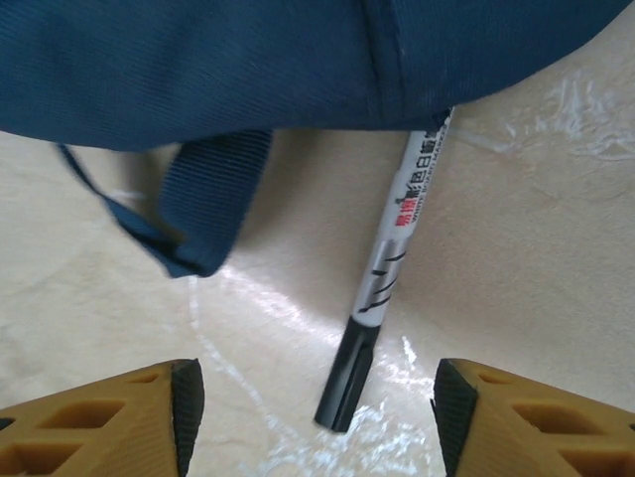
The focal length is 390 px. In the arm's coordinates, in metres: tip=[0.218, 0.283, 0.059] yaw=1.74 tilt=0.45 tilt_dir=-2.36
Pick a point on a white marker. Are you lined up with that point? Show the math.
White marker: at (391, 268)
Where the gripper would land: (346, 331)
Offset right in the image ≈ 0.014 m
Offset up in the image ≈ 0.021 m
Image right, in the arm's axes = (cos(yaw), sin(yaw)) = (cos(1.74), sin(1.74)) = (-0.168, 0.986)
Image up, in the arm's axes = (-sin(yaw), cos(yaw)) = (-0.986, -0.168)
Move = offset right × image right + offset up × image up = 0.014 × (-0.168, 0.986) + 0.021 × (-0.986, -0.168) = (-0.023, 0.010) m
Target = tip + move = (0.218, 0.283) + (-0.023, 0.010) = (0.195, 0.293) m
Distance to move = √((-0.023)² + 0.010²) = 0.025 m
Lined up (within 0.02 m)? 0.025 ≥ 0.02, so no
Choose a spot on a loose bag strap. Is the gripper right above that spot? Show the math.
Loose bag strap: at (203, 210)
Where the gripper would land: (346, 331)
Offset right in the image ≈ -0.036 m
Offset up in the image ≈ 0.040 m
Image right, in the arm's axes = (cos(yaw), sin(yaw)) = (cos(1.74), sin(1.74)) = (-0.168, 0.986)
Image up, in the arm's axes = (-sin(yaw), cos(yaw)) = (-0.986, -0.168)
Move = offset right × image right + offset up × image up = -0.036 × (-0.168, 0.986) + 0.040 × (-0.986, -0.168) = (-0.033, -0.042) m
Target = tip + move = (0.218, 0.283) + (-0.033, -0.042) = (0.185, 0.241) m
Distance to move = √((-0.033)² + (-0.042)²) = 0.053 m
Lined up (within 0.02 m)? 0.053 ≥ 0.02, so no
